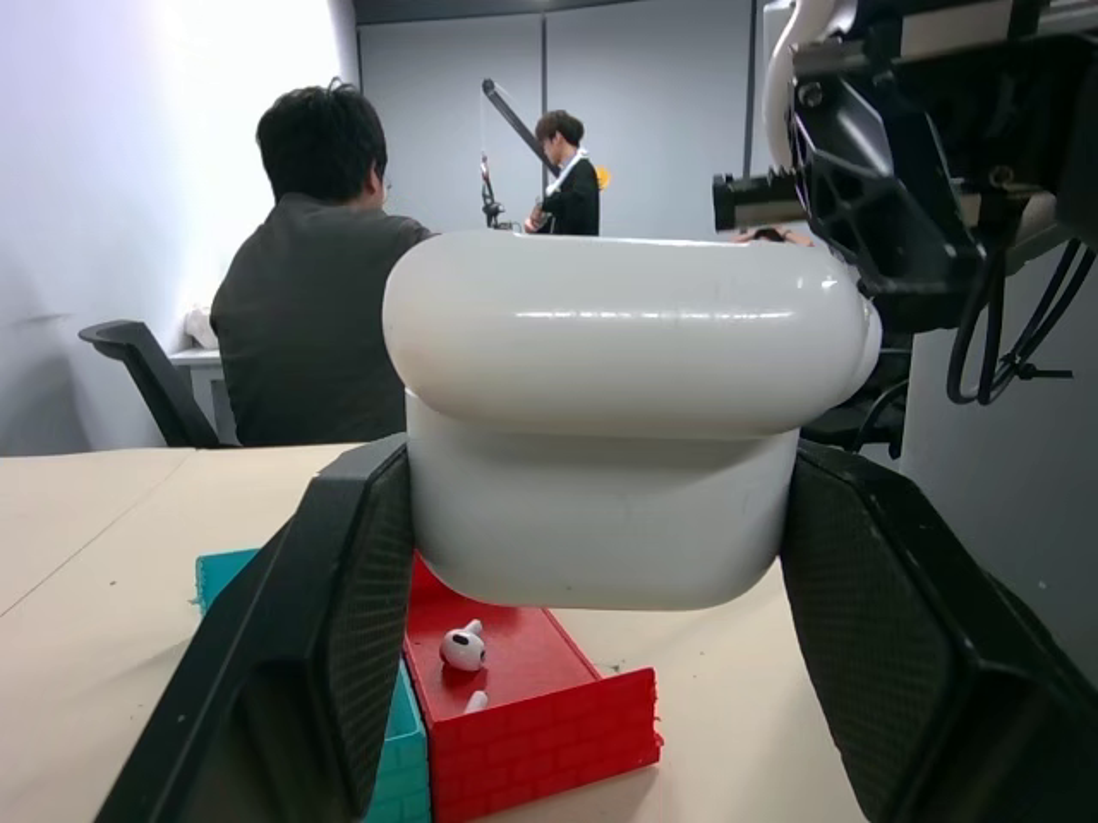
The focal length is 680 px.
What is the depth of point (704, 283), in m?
0.075
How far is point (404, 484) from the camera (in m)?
0.088
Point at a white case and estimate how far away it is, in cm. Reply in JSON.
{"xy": [628, 429], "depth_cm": 7.8}
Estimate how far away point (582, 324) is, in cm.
7.3
